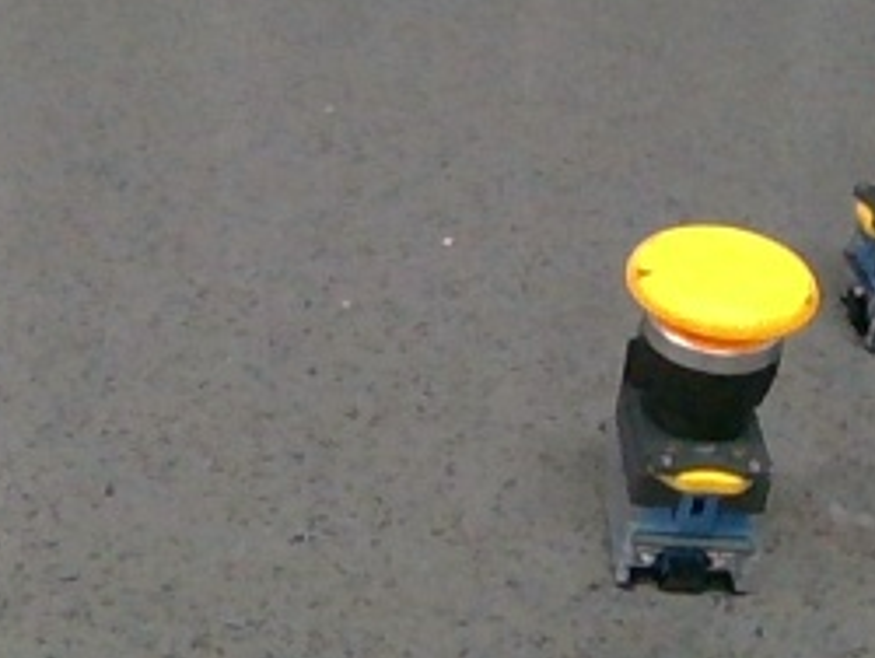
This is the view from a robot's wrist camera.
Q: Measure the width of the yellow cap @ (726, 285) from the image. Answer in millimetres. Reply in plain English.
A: The yellow cap @ (726, 285) has a width of 38 mm.
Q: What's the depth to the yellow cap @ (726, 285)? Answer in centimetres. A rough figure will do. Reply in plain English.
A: In camera coordinates, the yellow cap @ (726, 285) has a depth of 28 cm.
